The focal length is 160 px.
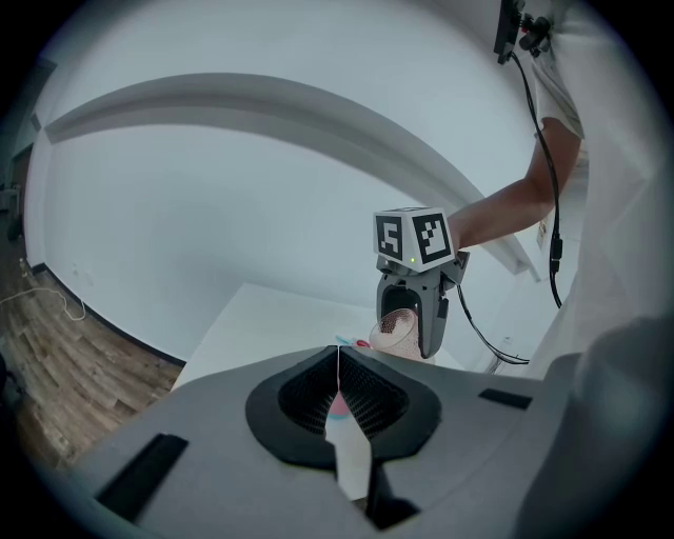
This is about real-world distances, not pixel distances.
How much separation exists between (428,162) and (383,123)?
0.281m

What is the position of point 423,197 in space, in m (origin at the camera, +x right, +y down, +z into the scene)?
(0.438, -0.356, 0.694)

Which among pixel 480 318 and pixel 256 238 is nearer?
pixel 256 238

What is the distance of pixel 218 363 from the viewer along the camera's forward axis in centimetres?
24.0

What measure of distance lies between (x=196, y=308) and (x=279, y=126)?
88.8cm

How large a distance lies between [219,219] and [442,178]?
1.043 m

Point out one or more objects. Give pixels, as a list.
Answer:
- held cup (397, 332)

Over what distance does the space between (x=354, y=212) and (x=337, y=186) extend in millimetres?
126

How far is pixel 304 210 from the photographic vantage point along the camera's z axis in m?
0.603

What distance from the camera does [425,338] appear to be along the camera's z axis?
188 mm

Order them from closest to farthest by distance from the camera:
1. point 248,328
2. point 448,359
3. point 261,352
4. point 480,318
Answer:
1. point 261,352
2. point 248,328
3. point 448,359
4. point 480,318

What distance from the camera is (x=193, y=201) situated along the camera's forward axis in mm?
493

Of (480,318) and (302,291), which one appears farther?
(480,318)

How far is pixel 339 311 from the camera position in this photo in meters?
0.630

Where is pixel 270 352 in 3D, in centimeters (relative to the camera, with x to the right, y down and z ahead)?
(-15.1, 19.2, 32.4)

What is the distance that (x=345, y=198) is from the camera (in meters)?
0.624

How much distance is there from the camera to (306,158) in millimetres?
550

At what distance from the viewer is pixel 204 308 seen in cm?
61.0
